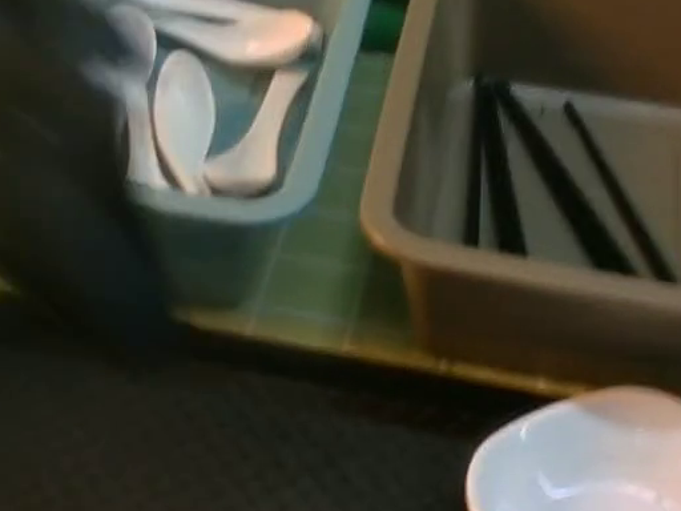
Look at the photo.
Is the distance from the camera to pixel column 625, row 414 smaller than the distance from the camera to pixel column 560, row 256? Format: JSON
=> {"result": true}
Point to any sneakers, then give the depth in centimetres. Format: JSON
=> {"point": null, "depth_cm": null}
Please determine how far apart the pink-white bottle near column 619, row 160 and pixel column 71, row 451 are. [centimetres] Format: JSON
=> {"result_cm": null}
